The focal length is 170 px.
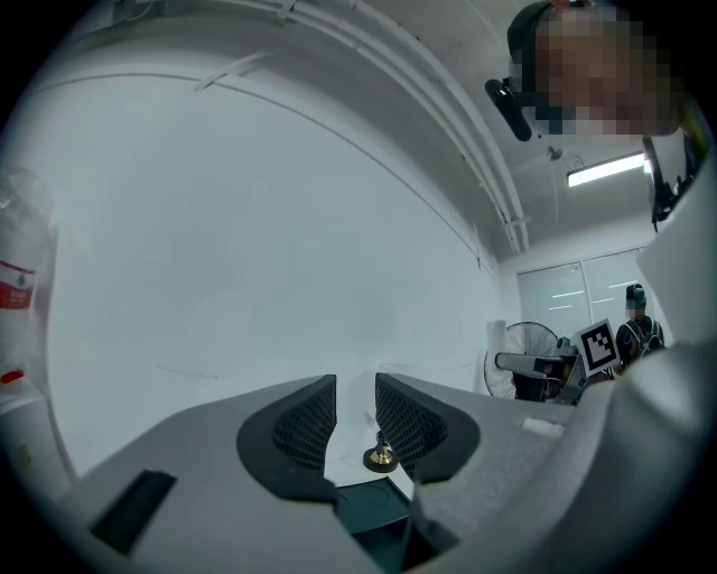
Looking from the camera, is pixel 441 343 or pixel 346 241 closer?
pixel 346 241

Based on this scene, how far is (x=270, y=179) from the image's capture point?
498mm

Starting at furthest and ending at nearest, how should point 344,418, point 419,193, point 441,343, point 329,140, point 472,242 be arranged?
point 472,242 > point 419,193 > point 441,343 > point 329,140 > point 344,418

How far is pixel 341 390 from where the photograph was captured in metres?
0.53

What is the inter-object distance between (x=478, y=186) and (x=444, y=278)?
2158mm

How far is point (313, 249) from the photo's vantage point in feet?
1.83

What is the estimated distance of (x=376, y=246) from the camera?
2.448 feet

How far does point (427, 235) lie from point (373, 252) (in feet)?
1.77

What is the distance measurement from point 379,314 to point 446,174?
194.9 centimetres

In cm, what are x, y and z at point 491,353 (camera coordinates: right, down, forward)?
(22.3, 11.3, 23.1)

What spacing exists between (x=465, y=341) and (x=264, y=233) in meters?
1.46

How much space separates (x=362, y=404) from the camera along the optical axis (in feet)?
1.85

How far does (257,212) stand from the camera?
0.46 metres

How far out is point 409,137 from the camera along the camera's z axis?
1.32 m

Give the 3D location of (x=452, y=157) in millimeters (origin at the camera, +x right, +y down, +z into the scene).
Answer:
(1208, -1674, 1710)

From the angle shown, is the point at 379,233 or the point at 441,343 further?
the point at 441,343

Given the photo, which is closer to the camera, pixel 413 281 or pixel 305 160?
pixel 305 160

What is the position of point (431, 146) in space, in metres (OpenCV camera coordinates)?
(0.879, -1.688, 1.593)

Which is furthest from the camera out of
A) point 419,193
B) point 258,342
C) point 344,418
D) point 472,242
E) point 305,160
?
point 472,242

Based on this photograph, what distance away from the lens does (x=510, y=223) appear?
1.80 meters

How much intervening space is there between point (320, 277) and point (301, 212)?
0.24 meters

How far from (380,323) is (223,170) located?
31.51 inches

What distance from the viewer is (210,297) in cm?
35.8
